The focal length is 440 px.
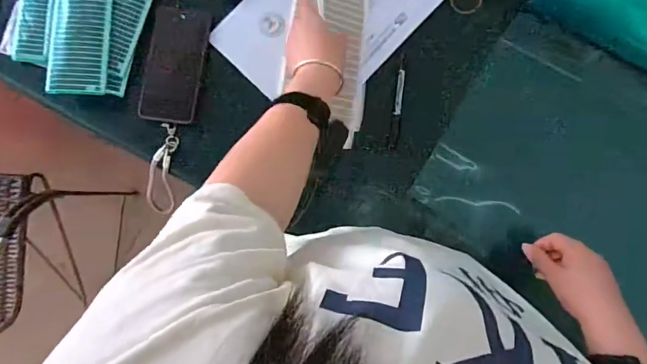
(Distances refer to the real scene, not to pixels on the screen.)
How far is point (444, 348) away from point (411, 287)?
0.041m

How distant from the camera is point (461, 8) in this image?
2.062 feet

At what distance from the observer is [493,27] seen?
0.626m

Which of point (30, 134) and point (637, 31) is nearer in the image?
point (637, 31)

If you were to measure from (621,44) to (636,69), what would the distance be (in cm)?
4.1

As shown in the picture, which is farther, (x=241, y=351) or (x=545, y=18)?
(x=545, y=18)

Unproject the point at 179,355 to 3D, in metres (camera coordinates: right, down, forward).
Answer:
(-0.063, 0.076, 0.193)

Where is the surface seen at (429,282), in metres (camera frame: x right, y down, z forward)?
(0.065, 0.062, 0.272)

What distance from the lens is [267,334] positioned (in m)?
0.210

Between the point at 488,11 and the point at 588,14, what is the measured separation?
130 millimetres

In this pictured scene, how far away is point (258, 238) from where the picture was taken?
32.8 centimetres

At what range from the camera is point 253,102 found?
0.644 meters

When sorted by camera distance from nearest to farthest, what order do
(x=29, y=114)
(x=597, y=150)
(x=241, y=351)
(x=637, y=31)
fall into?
(x=241, y=351) < (x=637, y=31) < (x=597, y=150) < (x=29, y=114)

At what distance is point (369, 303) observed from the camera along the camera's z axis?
244 mm

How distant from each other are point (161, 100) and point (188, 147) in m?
0.074

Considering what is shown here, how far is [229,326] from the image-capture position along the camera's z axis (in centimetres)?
21.2

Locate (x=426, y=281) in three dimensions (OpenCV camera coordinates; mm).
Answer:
(64, 61, 272)

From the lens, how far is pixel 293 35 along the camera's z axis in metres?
0.550

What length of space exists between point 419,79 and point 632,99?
0.986 feet

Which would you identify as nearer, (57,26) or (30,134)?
(57,26)

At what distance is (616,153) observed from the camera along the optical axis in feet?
2.157

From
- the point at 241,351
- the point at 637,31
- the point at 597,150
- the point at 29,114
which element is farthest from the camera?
the point at 29,114

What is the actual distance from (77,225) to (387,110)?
2.806ft
